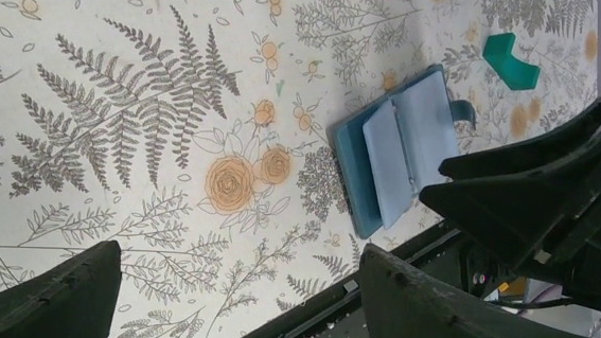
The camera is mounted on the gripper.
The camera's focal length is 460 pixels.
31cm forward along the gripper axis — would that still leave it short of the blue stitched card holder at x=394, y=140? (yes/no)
no
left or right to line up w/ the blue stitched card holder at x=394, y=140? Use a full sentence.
With respect to the fingers, the blue stitched card holder at x=394, y=140 is located on the right.
